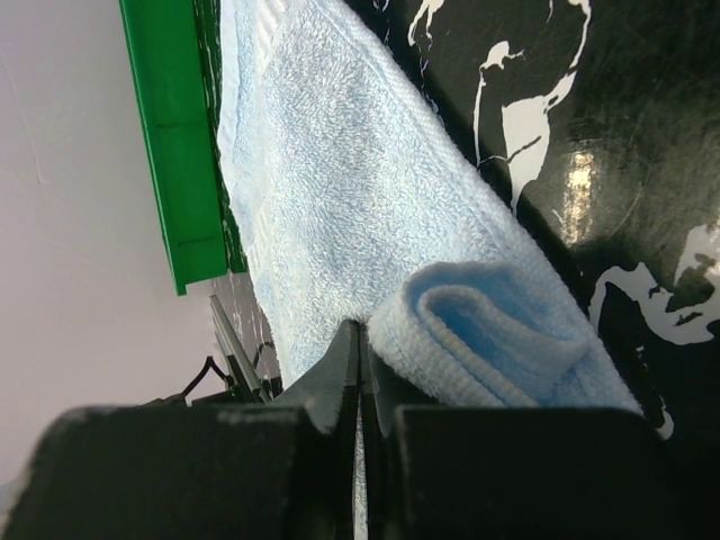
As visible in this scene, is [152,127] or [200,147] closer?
[152,127]

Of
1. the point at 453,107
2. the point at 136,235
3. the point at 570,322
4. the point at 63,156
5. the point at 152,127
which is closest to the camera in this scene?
the point at 570,322

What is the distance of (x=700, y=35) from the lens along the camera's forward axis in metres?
0.062

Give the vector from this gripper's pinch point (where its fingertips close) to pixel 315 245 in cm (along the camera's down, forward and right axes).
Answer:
(-3.0, 0.8, -1.6)

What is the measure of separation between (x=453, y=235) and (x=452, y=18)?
0.053 meters

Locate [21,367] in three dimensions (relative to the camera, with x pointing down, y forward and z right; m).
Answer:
(0.151, 0.710, -0.559)

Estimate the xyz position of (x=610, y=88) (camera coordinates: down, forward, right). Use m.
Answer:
(-0.032, 0.075, 0.042)

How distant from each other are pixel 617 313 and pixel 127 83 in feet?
2.514

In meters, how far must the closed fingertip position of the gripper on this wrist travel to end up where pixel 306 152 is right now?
0.066

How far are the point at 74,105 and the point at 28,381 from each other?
453 millimetres

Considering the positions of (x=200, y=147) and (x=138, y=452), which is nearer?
(x=138, y=452)

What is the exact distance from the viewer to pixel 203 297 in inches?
31.89

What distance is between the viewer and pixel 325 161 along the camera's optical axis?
0.149m

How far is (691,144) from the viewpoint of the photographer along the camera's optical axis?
6.5 centimetres

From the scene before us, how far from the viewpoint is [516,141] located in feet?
0.313

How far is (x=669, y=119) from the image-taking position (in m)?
0.067

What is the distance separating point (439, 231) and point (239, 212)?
0.192 meters

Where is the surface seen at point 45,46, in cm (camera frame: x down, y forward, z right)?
(-31.7, 60.6, -44.3)

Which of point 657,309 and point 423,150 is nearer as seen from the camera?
point 657,309

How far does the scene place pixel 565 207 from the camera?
87 millimetres

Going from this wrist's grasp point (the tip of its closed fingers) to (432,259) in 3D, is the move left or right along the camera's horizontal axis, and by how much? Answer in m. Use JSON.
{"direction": "right", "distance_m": 0.020}

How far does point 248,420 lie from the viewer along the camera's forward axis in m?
0.037

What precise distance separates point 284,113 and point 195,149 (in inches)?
13.44

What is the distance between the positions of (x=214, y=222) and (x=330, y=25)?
394mm

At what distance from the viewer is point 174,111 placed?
44.0 centimetres

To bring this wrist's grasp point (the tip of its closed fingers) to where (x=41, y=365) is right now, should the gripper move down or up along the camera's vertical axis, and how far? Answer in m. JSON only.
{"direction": "down", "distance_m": 0.130}

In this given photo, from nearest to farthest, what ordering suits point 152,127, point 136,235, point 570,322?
1. point 570,322
2. point 152,127
3. point 136,235
